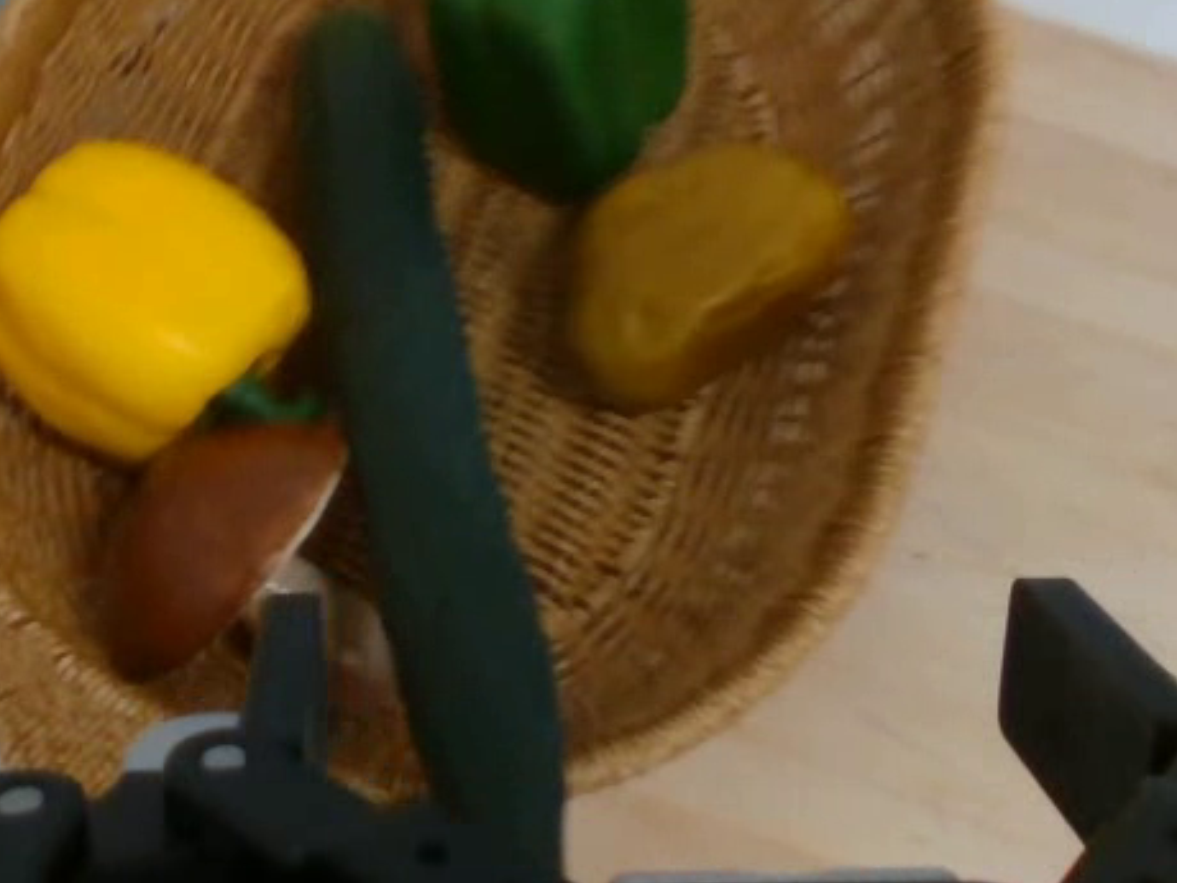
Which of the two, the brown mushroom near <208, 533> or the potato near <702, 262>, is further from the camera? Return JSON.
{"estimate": "potato"}
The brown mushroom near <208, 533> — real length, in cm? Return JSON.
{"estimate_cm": 7.0}
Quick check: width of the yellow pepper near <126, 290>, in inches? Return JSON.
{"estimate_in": 3.1}
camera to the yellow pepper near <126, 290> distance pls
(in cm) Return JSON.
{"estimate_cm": 38.1}
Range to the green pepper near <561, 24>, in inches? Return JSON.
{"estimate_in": 16.8}
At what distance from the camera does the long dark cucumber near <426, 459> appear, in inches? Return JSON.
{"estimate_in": 14.7}
